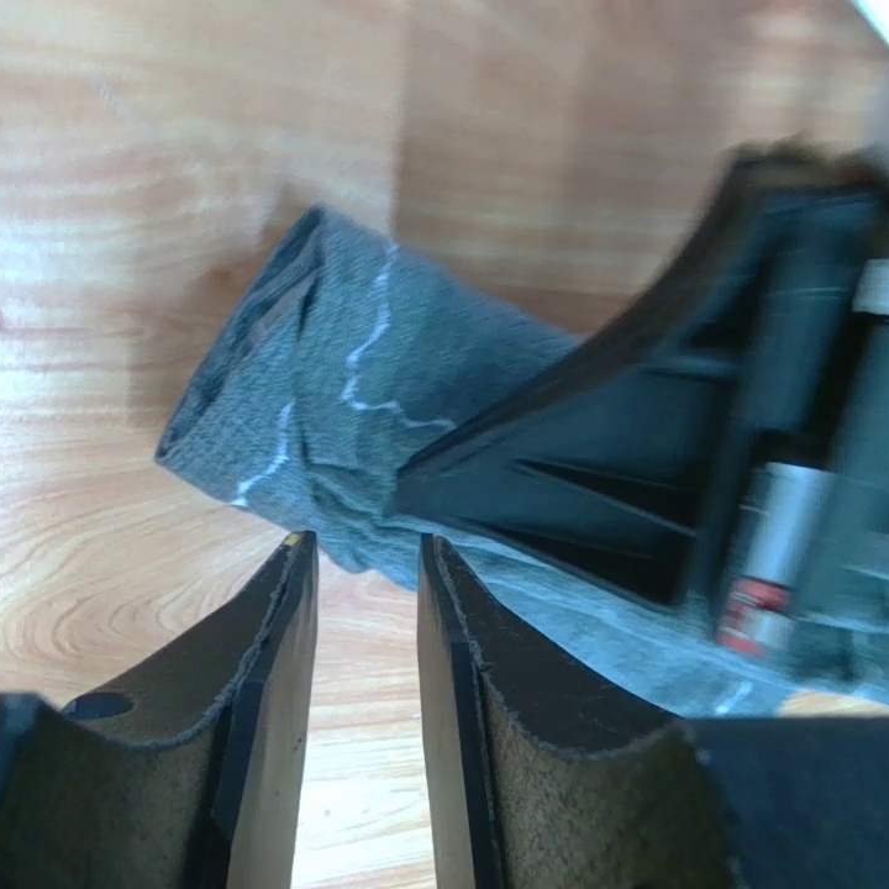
Along the line the hand is pointing, how far ahead of the fingertips does the cloth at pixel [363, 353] lie? ~3.1 inches.
